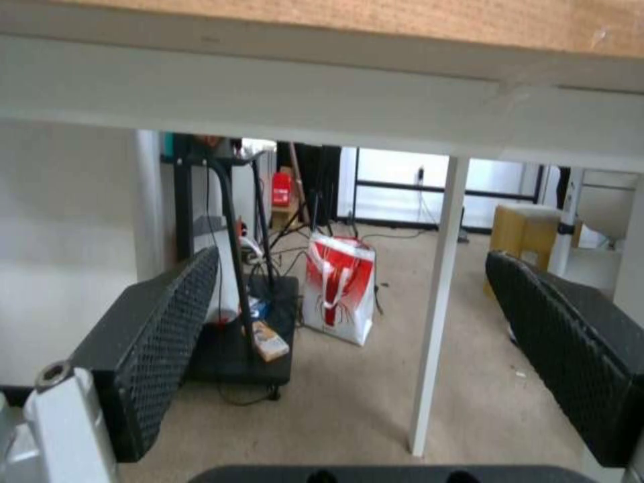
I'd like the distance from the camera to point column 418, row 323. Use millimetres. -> Approx. 1584 mm.
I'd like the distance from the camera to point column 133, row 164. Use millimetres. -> Approx. 852 mm.
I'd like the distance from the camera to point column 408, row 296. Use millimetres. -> Approx. 1833 mm.
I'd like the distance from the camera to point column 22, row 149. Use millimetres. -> Approx. 816 mm.
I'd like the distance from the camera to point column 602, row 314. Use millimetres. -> Approx. 82 mm.
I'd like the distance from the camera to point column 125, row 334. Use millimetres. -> Approx. 70 mm.
